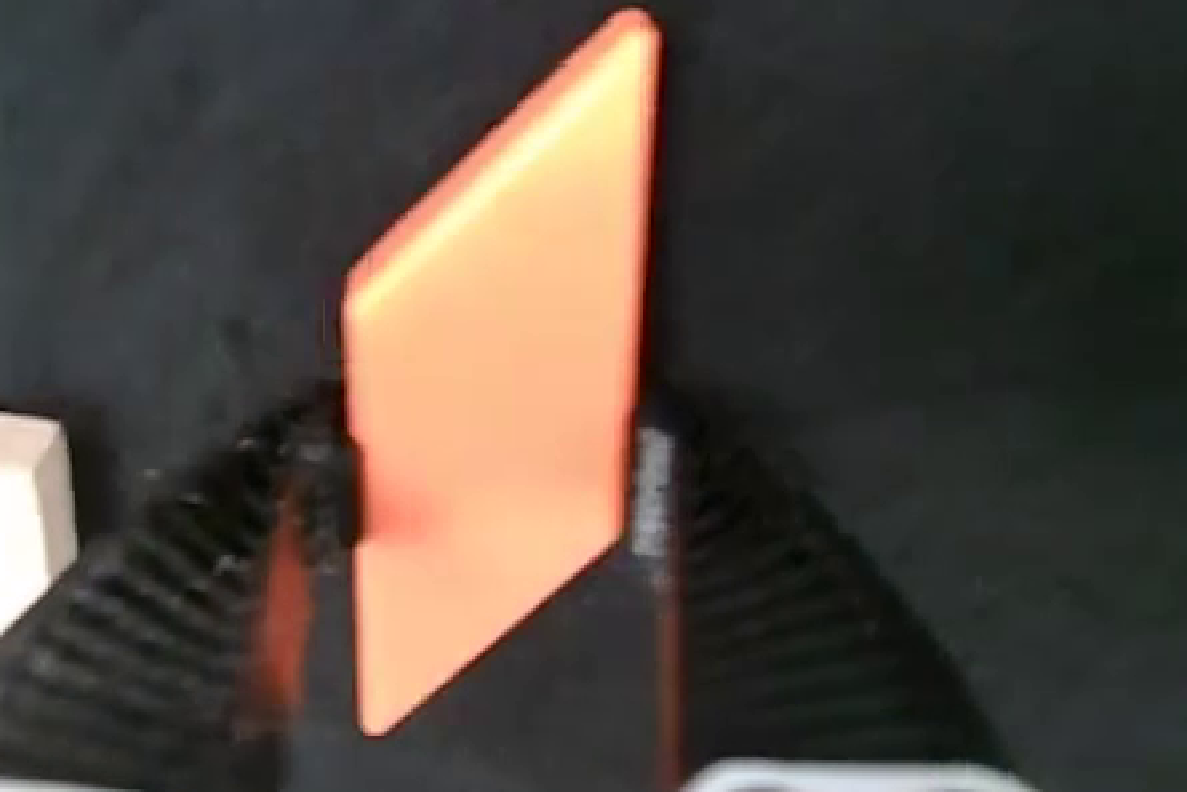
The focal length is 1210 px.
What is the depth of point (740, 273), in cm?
11.7
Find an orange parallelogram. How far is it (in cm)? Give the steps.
Position in the image: (492, 316)
Opposite edges: (346, 361), (636, 380)
Span in pixels = √((636 − 346)² + (380 − 361)²) = 291 px
Real span ≈ 2.8 cm
Distance = focal length × real span / span in pixels = 1210 × 2.8 / 291 = 11.6 cm
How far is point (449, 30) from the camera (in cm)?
10.7
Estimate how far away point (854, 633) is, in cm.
9.1
